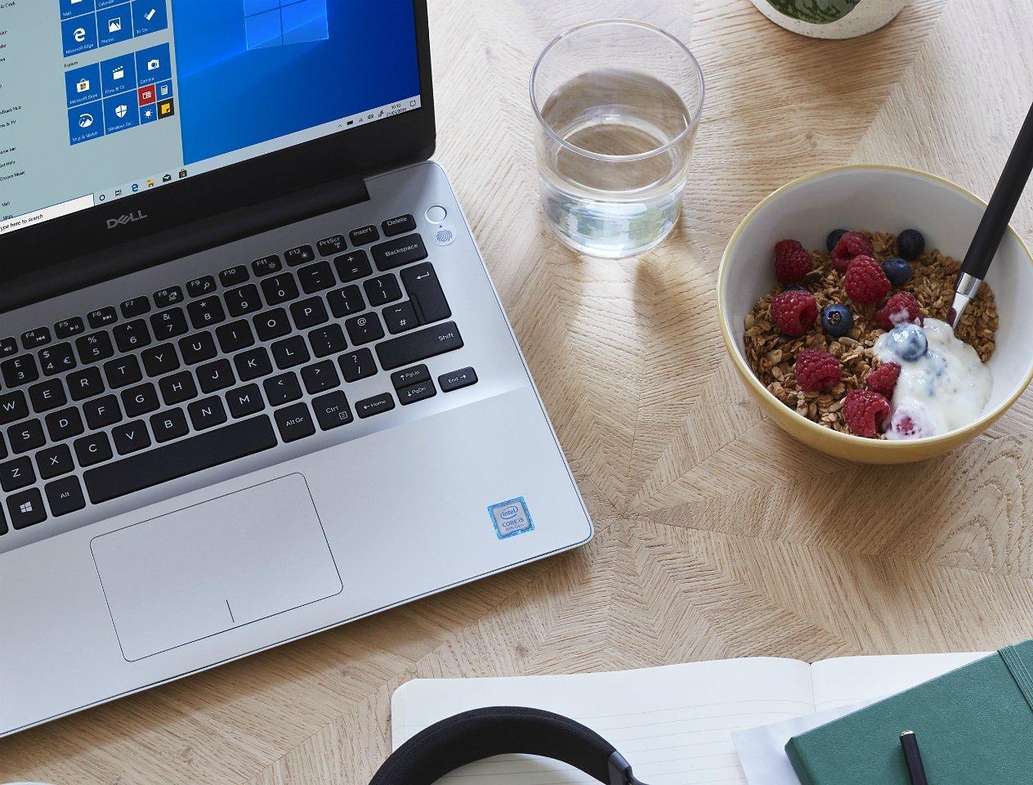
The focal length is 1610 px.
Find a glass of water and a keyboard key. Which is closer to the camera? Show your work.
Glass of water: at (614, 133), depth ~ 81.6 cm
Keyboard key: at (180, 458), depth ~ 72.7 cm
Depths: 72.7 < 81.6
Closer to the camera: keyboard key
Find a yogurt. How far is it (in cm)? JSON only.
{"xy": [933, 382], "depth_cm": 71.7}
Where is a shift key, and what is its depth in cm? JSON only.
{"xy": [419, 346], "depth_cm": 74.3}
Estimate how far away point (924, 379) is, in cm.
71.7
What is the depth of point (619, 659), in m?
0.704
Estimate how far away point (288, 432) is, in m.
0.730
